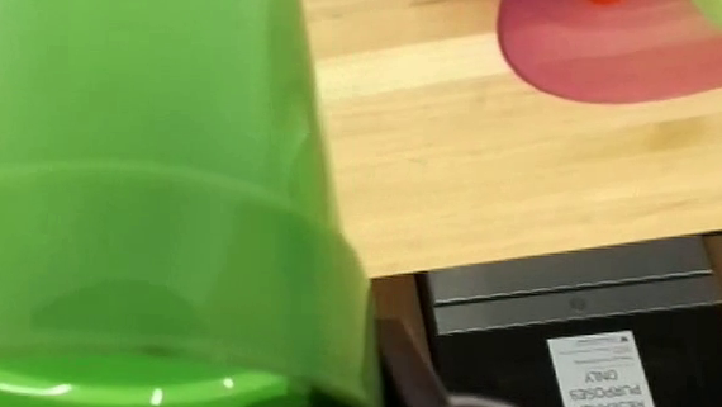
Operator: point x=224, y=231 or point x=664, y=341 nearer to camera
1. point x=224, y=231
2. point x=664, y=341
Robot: 1
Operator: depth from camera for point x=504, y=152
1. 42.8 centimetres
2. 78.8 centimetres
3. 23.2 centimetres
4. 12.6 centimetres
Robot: 1
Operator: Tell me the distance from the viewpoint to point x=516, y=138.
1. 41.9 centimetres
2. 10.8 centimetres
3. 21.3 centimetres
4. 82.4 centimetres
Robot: 1
